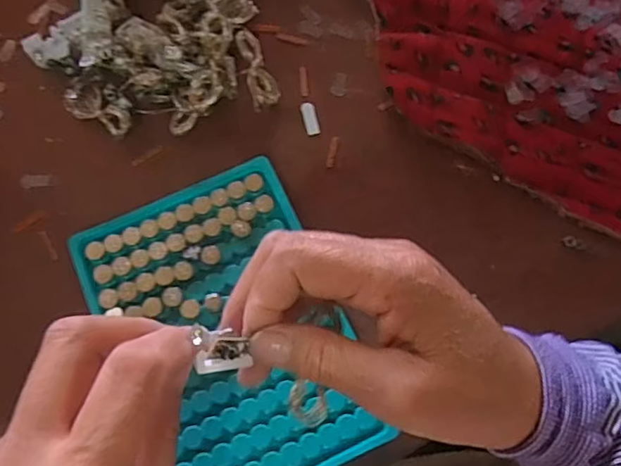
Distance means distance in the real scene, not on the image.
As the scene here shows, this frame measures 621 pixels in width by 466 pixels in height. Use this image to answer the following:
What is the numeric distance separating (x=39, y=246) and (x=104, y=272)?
0.055 metres

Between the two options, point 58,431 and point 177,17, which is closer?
point 58,431

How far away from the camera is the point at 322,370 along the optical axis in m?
0.210

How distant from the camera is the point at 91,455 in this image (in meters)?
0.172

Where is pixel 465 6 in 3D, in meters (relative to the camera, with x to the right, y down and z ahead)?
(0.110, -0.161, 0.389)

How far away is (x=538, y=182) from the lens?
0.349 m

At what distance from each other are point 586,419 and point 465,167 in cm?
18.1

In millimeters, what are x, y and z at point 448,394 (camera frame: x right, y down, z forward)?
(51, 60, 202)

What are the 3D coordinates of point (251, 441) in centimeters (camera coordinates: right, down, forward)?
(-3.4, 11.7, 30.8)

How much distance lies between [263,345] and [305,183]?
157mm

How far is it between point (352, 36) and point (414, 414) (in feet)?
0.925

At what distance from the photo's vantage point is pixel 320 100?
0.375 m

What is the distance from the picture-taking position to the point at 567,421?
21.7 cm

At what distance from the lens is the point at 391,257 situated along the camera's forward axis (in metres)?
0.207

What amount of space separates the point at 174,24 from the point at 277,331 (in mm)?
249

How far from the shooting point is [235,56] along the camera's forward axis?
14.68 inches

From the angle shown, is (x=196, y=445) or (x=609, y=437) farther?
(x=196, y=445)

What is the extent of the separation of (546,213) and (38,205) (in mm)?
328

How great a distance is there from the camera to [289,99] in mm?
375

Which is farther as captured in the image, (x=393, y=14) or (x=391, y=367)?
(x=393, y=14)

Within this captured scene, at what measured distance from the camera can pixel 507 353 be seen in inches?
8.46

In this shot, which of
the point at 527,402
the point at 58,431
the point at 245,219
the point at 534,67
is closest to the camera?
the point at 58,431

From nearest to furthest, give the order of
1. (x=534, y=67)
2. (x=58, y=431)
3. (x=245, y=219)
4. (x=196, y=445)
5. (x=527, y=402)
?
1. (x=58, y=431)
2. (x=527, y=402)
3. (x=196, y=445)
4. (x=245, y=219)
5. (x=534, y=67)
